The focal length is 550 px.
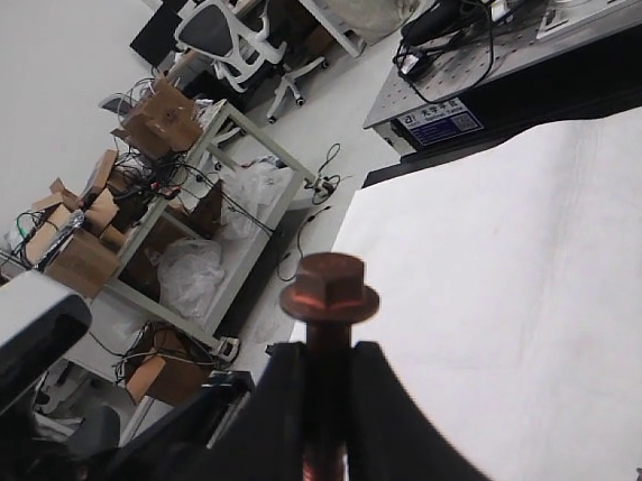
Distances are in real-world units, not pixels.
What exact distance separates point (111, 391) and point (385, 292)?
2.829 metres

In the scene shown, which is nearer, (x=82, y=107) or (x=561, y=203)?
(x=561, y=203)

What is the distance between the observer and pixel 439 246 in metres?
0.676

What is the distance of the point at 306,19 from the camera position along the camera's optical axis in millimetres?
4262

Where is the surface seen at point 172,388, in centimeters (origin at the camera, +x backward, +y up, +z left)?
(-250.1, -65.9, 66.2)

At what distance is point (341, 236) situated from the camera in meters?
0.872

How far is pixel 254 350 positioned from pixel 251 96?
2952mm

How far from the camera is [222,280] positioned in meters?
2.633

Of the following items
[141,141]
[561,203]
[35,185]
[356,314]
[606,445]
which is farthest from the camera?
[35,185]

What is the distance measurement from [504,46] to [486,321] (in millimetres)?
395

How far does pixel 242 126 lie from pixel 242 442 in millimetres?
2775

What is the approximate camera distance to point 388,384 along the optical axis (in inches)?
3.87

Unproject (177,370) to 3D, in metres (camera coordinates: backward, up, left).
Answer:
(-2.488, -0.577, 0.636)

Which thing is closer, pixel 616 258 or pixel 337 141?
pixel 616 258

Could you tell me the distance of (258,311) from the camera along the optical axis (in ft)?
8.806

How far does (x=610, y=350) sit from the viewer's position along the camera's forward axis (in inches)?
17.43

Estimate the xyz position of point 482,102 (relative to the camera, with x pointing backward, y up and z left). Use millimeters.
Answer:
(-762, 192, -224)

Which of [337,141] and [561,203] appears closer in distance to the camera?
[561,203]

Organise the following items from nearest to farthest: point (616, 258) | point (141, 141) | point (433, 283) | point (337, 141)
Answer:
point (616, 258)
point (433, 283)
point (141, 141)
point (337, 141)

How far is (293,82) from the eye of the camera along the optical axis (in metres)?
4.359

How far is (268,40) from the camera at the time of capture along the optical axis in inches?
162.57

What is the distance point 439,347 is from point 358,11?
10.868 feet

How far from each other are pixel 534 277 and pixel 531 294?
1.9cm
